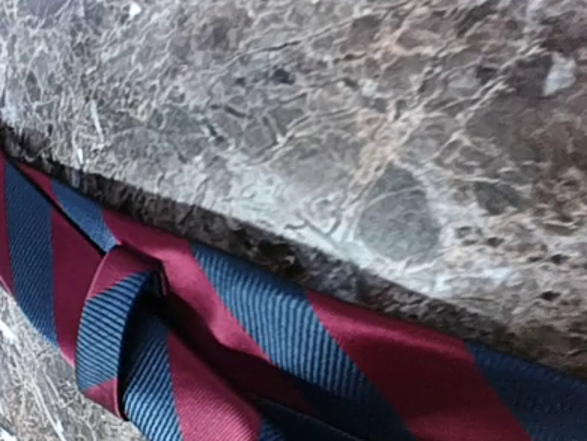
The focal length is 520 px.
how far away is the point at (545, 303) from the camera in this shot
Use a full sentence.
The range from the camera to the point at (545, 303) is 7.9 cm.
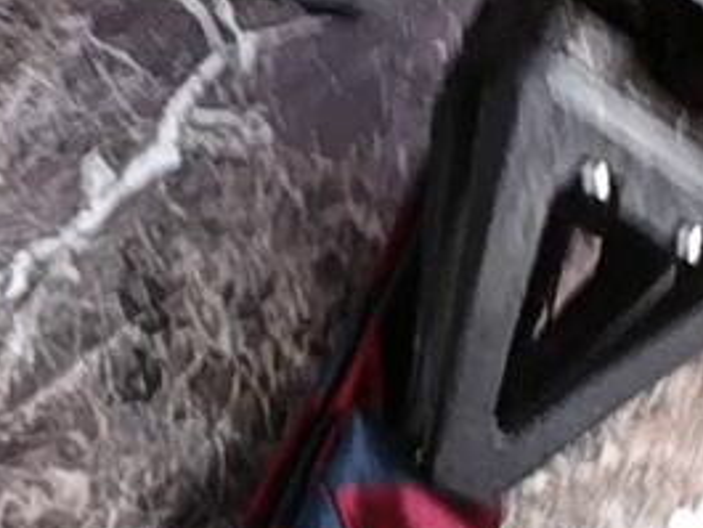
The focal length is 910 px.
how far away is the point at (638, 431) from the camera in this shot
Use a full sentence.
The range from the camera to the point at (638, 431) is 21.2 cm.
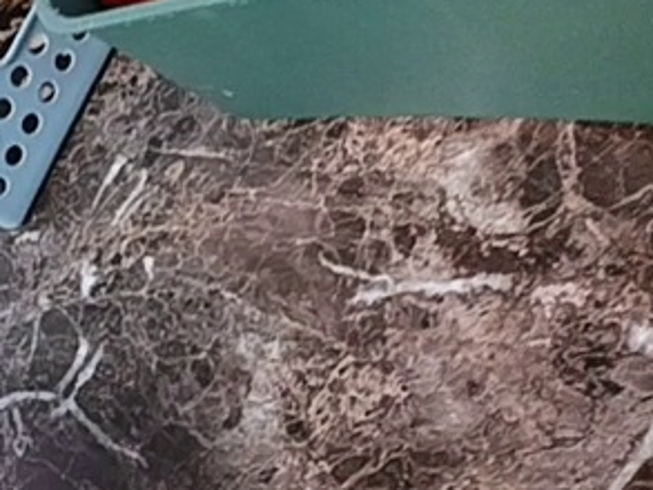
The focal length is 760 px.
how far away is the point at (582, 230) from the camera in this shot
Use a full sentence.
The range from the camera to the point at (582, 230) is 19.9 cm.
